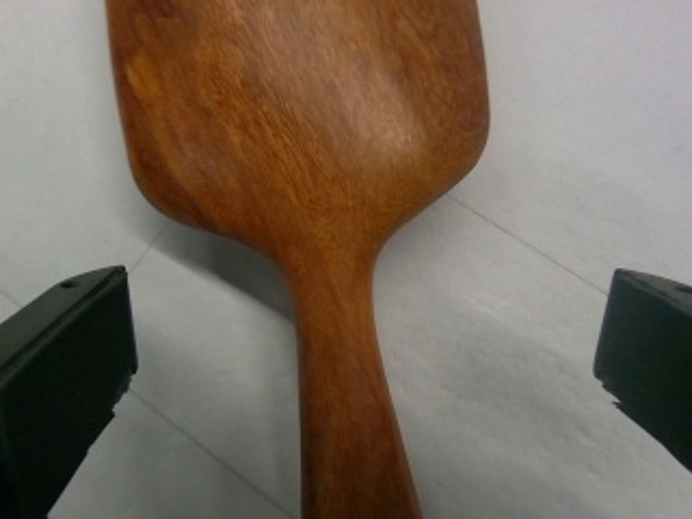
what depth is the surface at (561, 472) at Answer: 0.123 metres.
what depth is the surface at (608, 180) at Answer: 0.139 metres.
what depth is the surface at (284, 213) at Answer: 0.098 metres.
